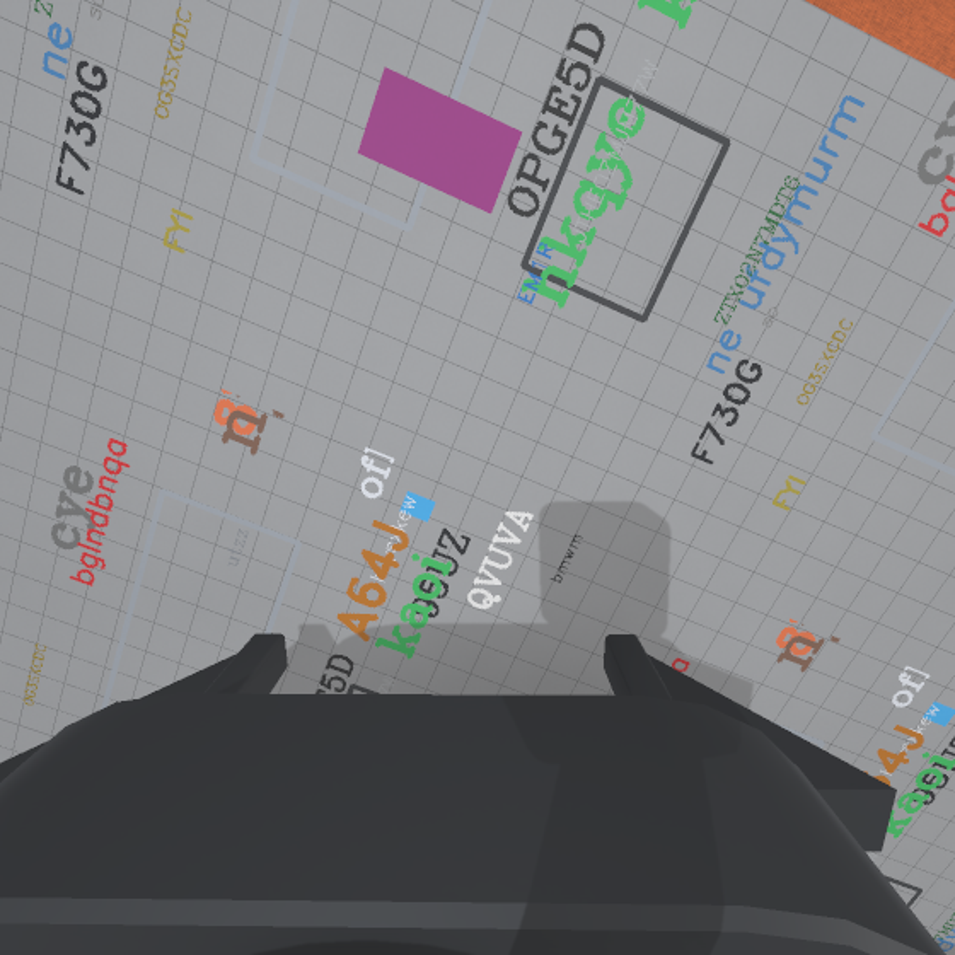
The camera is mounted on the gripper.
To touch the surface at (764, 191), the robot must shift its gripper 7.7 cm right, 11.1 cm up and 2.0 cm forward.
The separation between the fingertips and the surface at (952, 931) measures 21.3 cm.
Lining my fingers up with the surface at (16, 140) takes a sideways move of 10.1 cm left.
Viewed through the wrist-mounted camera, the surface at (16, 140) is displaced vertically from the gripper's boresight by 12.2 cm up.
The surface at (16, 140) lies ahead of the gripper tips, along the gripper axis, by 1.9 cm.
